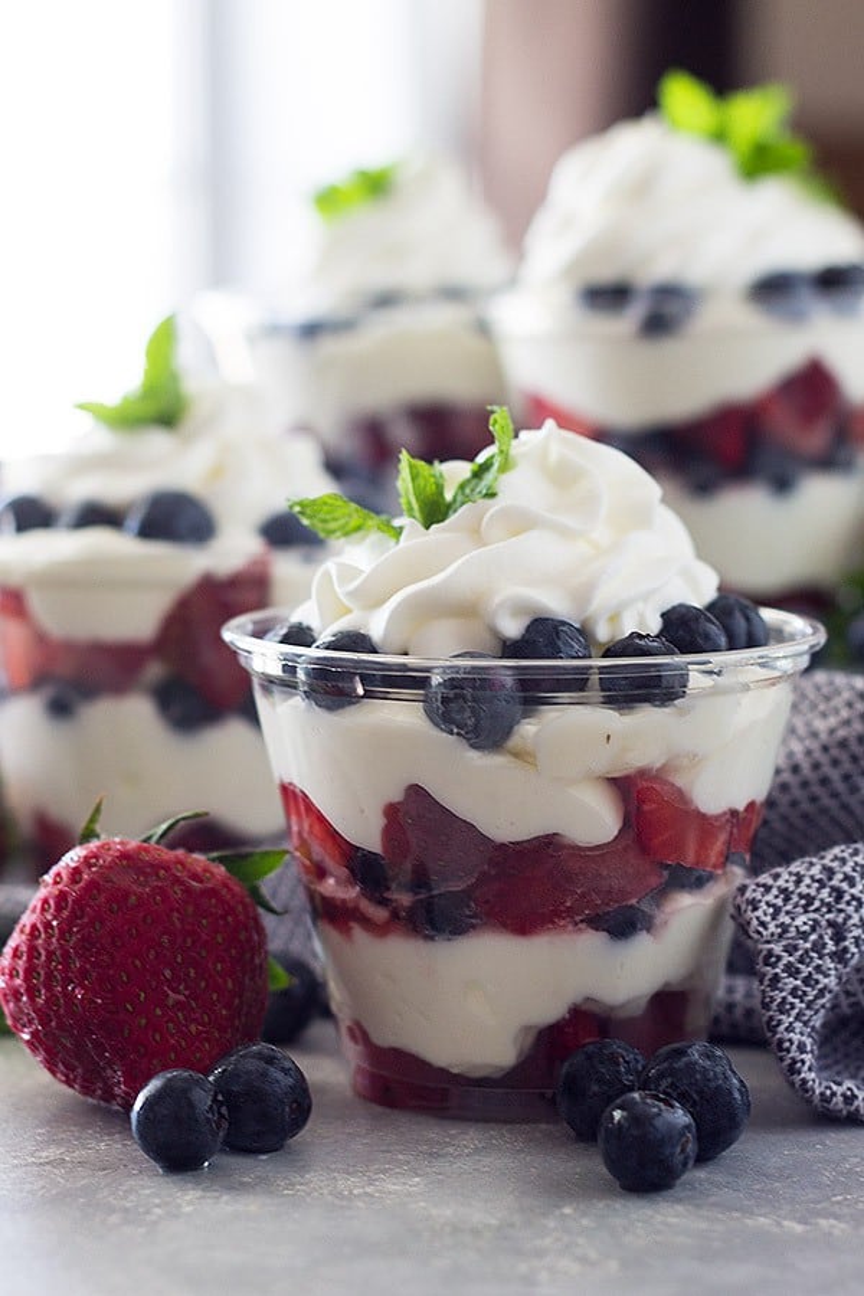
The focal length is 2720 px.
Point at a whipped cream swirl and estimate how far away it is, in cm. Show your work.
Pixel: (522, 558)
Edge pixels: (297, 612), (680, 523)
Size in the image = √((680 − 297)² + (612 − 523)²) = 393 px
Actual size ≈ 6.1 cm
Depth = focal length × actual size / size in the image = 2720 × 6.1 / 393 = 42.2 cm
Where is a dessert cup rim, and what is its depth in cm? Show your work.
Pixel: (529, 673)
Edge pixels: (226, 642), (810, 655)
Size in the image = √((810 − 226)² + (655 − 642)²) = 584 px
Actual size ≈ 8.9 cm
Depth = focal length × actual size / size in the image = 2720 × 8.9 / 584 = 41.5 cm
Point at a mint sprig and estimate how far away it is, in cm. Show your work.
Pixel: (415, 490)
Edge pixels: (311, 527), (510, 455)
Size in the image = √((510 − 311)² + (527 − 455)²) = 212 px
Actual size ≈ 3.4 cm
Depth = focal length × actual size / size in the image = 2720 × 3.4 / 212 = 43.6 cm
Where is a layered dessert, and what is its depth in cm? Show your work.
Pixel: (519, 769)
Edge pixels: (490, 1115), (553, 424)
Size in the image = √((553 − 490)² + (1115 − 424)²) = 694 px
Actual size ≈ 10.6 cm
Depth = focal length × actual size / size in the image = 2720 × 10.6 / 694 = 41.5 cm
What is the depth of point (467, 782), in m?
0.402
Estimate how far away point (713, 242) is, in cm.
56.3
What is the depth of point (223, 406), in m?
0.540
